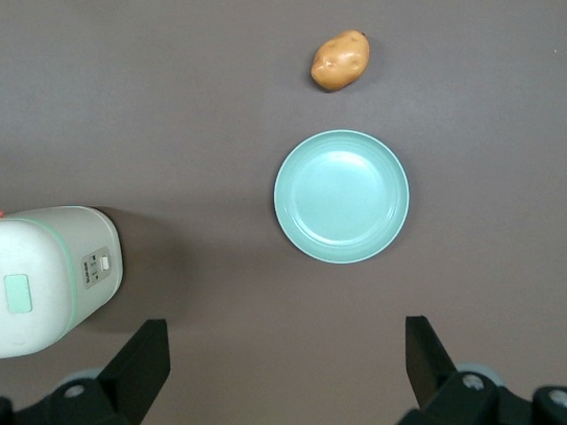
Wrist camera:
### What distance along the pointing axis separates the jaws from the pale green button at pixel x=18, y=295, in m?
0.275 m

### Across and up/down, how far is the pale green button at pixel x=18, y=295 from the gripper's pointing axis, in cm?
left 32.5 cm and down 11.7 cm

